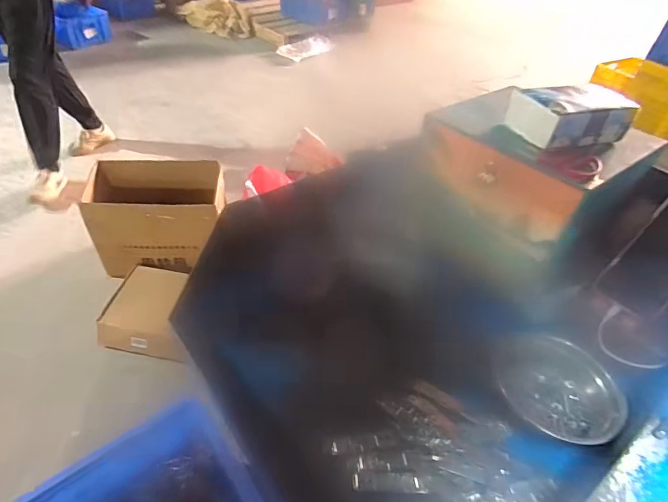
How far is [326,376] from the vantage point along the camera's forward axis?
20.06 inches

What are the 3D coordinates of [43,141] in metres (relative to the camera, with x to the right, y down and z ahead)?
(-1.134, -0.427, 1.540)

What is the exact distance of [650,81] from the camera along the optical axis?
1.76 meters

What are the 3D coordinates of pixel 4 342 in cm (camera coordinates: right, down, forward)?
(-108.5, 30.1, 126.3)

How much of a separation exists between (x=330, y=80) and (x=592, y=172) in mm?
2153

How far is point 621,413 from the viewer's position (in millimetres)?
486

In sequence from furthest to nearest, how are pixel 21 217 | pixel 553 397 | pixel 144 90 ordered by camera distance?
1. pixel 144 90
2. pixel 21 217
3. pixel 553 397

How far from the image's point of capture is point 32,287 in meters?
1.33

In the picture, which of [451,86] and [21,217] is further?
[451,86]

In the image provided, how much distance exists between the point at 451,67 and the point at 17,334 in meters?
2.62

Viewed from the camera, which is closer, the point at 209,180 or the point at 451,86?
the point at 209,180

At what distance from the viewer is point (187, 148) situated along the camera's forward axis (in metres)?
2.03

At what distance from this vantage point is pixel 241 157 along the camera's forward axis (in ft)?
6.62

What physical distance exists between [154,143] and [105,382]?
1231 mm

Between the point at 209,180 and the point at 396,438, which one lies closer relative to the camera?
the point at 396,438

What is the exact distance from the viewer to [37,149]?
5.065ft

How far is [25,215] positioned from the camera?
1.50 metres

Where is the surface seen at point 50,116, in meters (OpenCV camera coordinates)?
(-1.087, -0.514, 1.518)

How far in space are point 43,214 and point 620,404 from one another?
1.79 meters

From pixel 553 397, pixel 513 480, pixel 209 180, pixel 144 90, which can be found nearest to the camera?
pixel 513 480

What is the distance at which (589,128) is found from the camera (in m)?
0.55

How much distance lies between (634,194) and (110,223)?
131.2 cm

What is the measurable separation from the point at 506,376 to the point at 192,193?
1100 millimetres
